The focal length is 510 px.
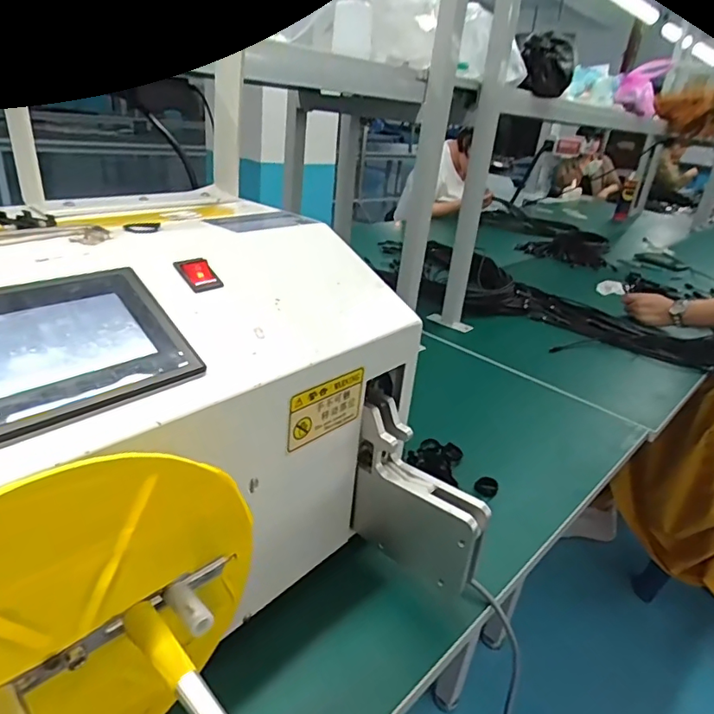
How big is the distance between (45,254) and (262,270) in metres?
0.15

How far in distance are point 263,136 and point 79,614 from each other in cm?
228.1

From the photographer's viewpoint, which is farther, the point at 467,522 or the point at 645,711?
the point at 645,711

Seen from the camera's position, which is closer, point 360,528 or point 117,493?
point 117,493

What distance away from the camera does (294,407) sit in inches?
14.60

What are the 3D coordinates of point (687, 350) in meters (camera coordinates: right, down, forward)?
(0.674, -0.013, 1.048)

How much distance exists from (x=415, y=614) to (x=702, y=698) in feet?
3.75

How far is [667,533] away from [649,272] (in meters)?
0.89

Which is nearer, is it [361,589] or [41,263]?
[41,263]

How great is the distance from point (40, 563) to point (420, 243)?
2.473 feet

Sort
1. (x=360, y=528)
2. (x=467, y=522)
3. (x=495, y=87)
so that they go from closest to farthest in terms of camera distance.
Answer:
(x=467, y=522), (x=360, y=528), (x=495, y=87)

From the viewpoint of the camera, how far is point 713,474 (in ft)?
3.55

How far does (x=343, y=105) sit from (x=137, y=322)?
0.76 m

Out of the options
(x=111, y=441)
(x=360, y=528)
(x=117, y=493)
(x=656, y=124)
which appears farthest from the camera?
(x=656, y=124)

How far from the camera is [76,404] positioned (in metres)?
0.27

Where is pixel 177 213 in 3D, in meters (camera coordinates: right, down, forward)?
(-0.167, -0.133, 0.480)

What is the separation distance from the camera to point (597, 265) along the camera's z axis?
156.7cm

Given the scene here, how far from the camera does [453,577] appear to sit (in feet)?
1.40

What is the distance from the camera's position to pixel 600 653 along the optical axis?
48.21 inches

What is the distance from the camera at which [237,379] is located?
331 millimetres

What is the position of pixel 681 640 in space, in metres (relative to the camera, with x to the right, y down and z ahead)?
(0.755, 0.661, 1.197)

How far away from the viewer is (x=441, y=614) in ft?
1.59

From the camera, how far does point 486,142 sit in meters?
0.90
